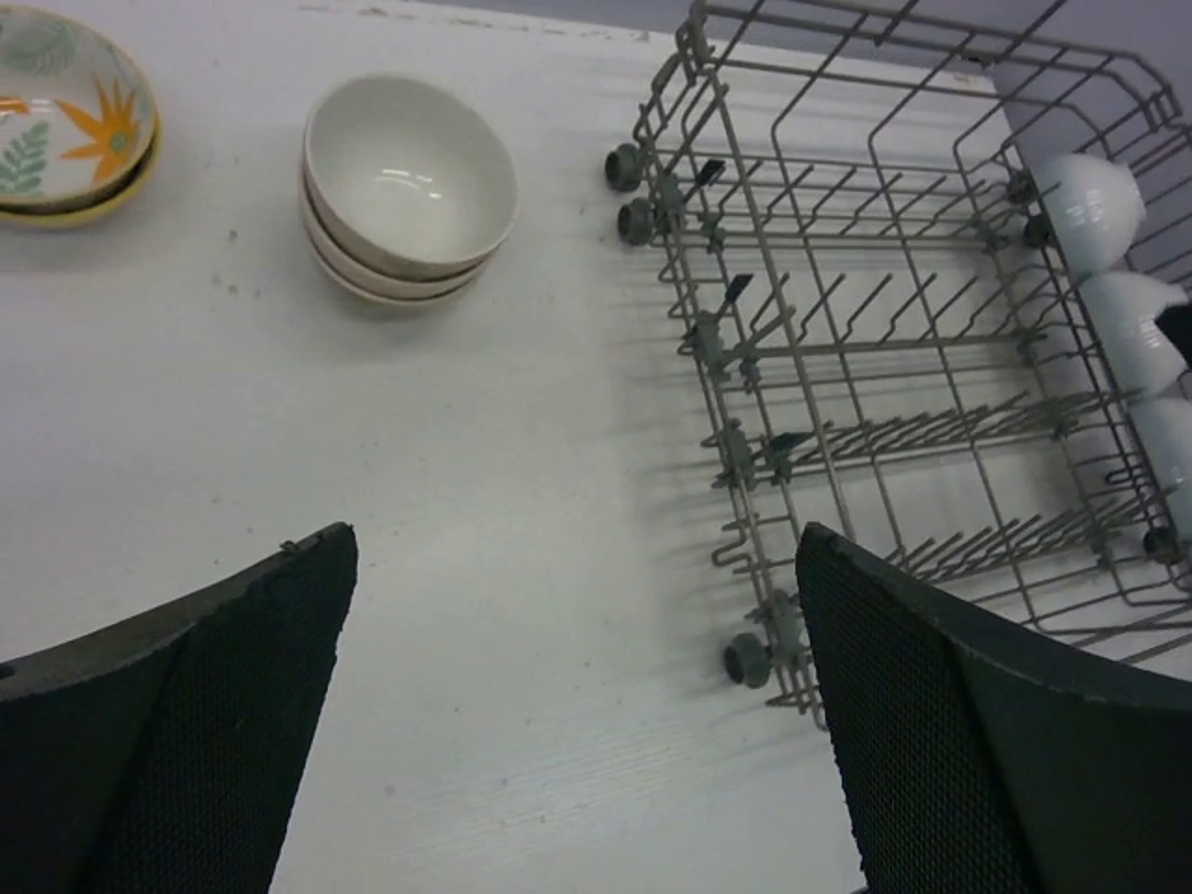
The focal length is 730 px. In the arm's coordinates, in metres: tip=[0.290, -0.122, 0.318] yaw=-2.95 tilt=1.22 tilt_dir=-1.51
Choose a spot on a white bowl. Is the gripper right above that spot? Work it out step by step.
White bowl: pixel (412, 177)
Spot straight below the gripper: (405, 669)
Error right in the image ≈ -0.029 m
Error up in the image ≈ 0.286 m
Image right, in the arm's axes = (cos(yaw), sin(yaw)) = (cos(-2.95), sin(-2.95)) = (-0.982, -0.190)
Image up, in the arm's axes = (-sin(yaw), cos(yaw)) = (0.190, -0.982)
Move = error right * image right + error up * image up = -0.029 * (-0.982, -0.190) + 0.286 * (0.190, -0.982) = (0.083, -0.275) m
Target = tip + move = (0.290, -0.122) + (0.083, -0.275) = (0.373, -0.397) m
Distance to move = sqrt(0.083^2 + (-0.275)^2) = 0.287 m
Lined up (within 0.02 m)? 0.287 >= 0.02, so no
